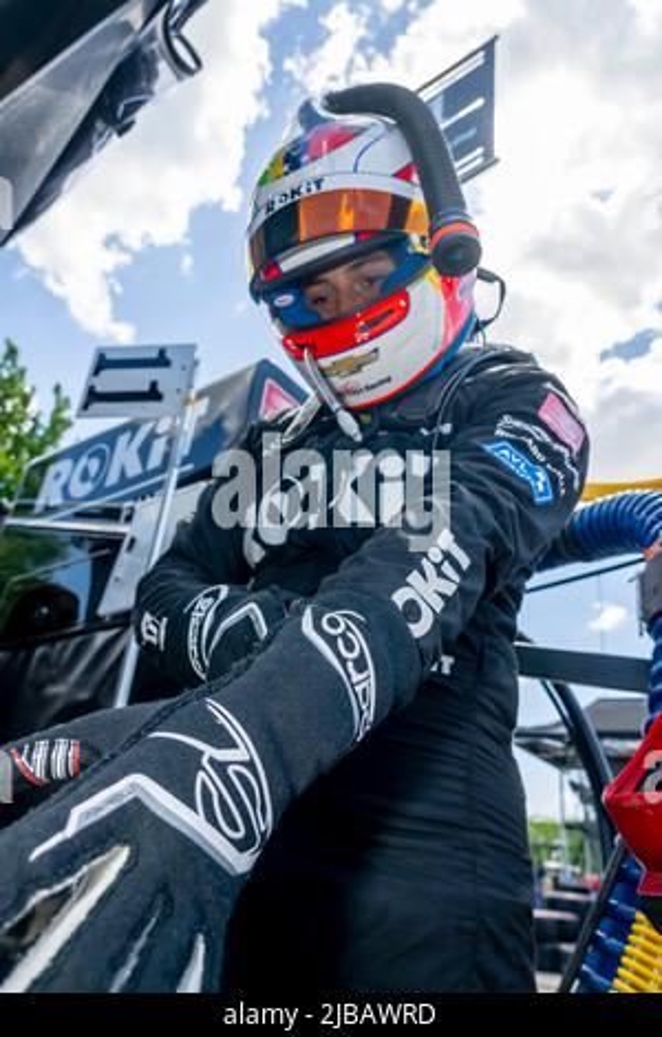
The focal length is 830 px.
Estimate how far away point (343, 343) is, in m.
0.984
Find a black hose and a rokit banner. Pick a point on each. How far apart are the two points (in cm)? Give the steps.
Black hose: pixel (429, 168), depth ≈ 94.8 cm
Rokit banner: pixel (148, 448), depth ≈ 277.5 cm
Difference across the image ≈ 73.9 cm
Depth difference = 277.5 - 94.8 = 182.7 cm
Straight-line distance = √(difference across the image² + depth difference²) = √(73.9² + 182.7²) = 197.1 cm
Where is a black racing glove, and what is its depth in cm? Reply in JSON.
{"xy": [208, 629], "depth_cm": 75.4}
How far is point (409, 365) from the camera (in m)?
0.974
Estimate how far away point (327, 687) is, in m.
0.526
